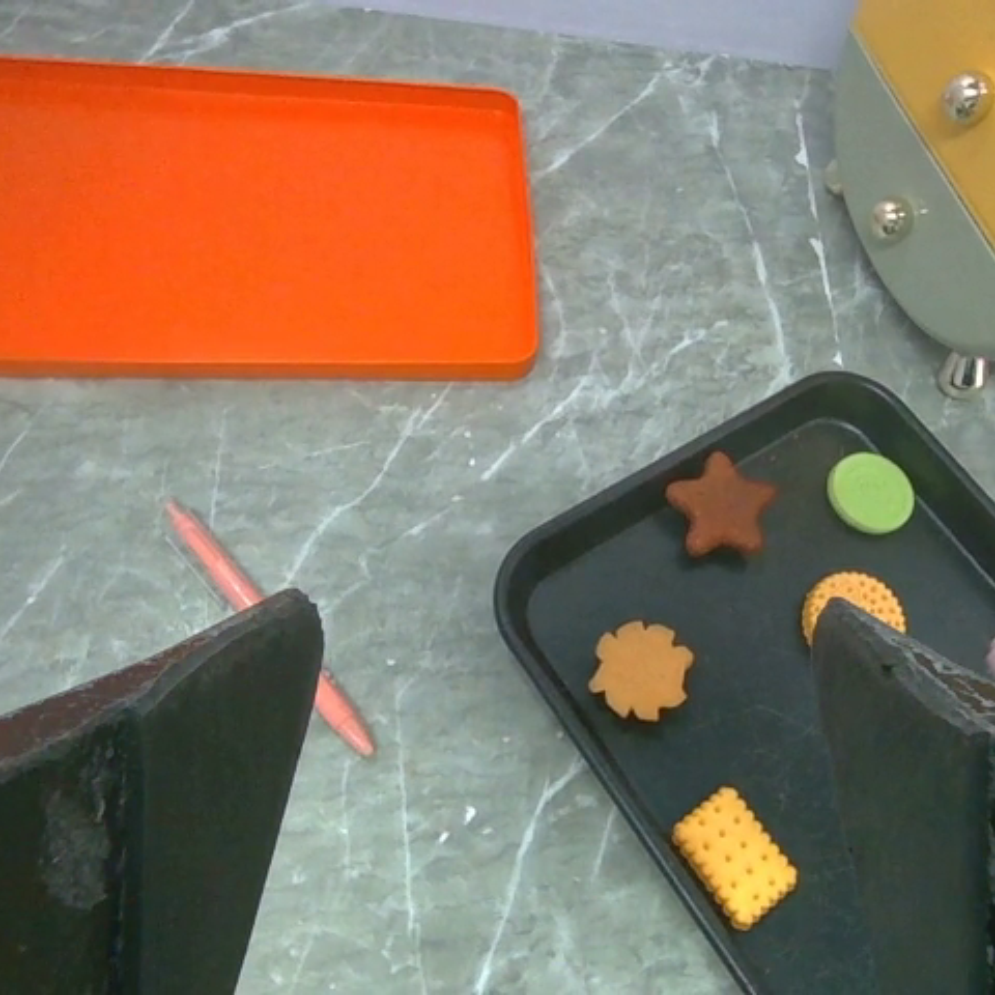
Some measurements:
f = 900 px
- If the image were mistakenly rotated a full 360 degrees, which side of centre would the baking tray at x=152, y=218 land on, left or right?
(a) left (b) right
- a
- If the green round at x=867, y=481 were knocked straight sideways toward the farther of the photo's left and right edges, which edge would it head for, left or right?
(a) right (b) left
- b
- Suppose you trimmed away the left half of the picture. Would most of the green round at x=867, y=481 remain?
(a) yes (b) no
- a
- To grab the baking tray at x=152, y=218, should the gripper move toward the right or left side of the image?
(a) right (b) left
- b
